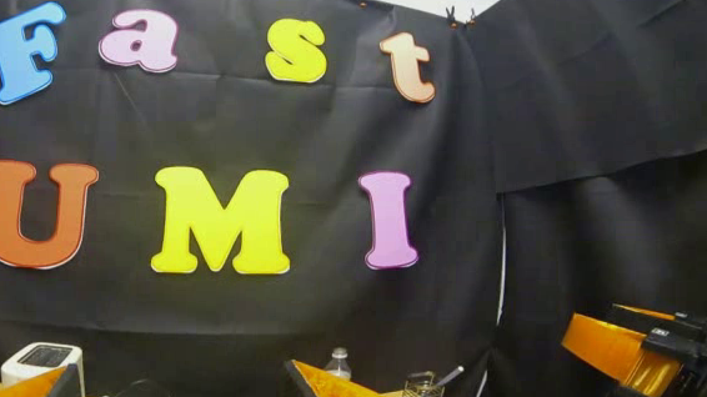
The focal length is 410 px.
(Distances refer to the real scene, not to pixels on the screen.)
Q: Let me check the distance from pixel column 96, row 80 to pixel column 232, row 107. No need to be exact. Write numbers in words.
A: three hundred seventy-seven millimetres
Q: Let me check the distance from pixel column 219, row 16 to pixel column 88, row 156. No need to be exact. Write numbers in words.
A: six hundred nineteen millimetres
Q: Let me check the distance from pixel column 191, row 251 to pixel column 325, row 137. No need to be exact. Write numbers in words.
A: four hundred ninety-five millimetres
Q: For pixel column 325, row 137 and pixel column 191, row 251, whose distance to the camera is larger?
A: pixel column 325, row 137
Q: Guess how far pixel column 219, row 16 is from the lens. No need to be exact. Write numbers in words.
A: one thousand thirty-six millimetres
